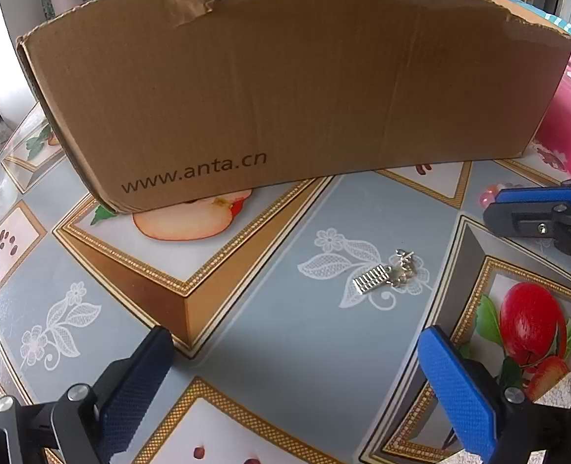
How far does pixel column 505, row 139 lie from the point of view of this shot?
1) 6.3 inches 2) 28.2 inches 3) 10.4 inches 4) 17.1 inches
1
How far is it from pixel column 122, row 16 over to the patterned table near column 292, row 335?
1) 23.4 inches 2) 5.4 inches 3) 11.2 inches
2
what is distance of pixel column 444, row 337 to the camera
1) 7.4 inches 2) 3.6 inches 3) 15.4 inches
2
